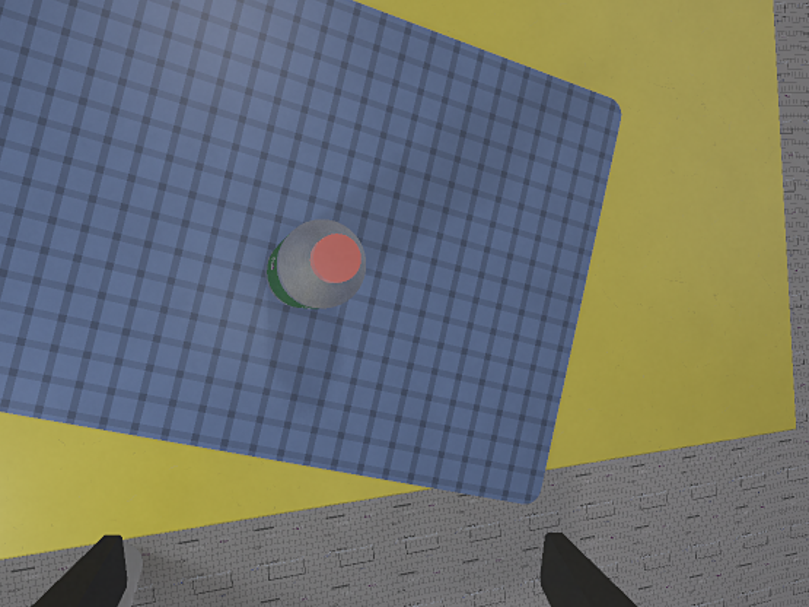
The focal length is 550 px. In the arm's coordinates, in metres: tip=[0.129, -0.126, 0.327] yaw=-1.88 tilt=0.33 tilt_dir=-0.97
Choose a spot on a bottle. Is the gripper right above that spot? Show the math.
Bottle: at (325, 263)
Spot straight below the gripper: (244, 365)
Offset right in the image ≈ 0.041 m
Offset up in the image ≈ 0.077 m
Image right, in the arm's axes = (cos(yaw), sin(yaw)) = (cos(-1.88), sin(-1.88)) = (-0.304, -0.953)
Image up, in the arm's axes = (-sin(yaw), cos(yaw)) = (0.953, -0.304)
Move = offset right * image right + offset up * image up = 0.041 * (-0.304, -0.953) + 0.077 * (0.953, -0.304) = (0.061, -0.062) m
New position = tip + move = (0.129, -0.126) + (0.061, -0.062) = (0.190, -0.188) m
Length of the move = sqrt(0.061^2 + (-0.062)^2) = 0.087 m
Lined up (within 0.02 m)? 0.087 >= 0.02, so no
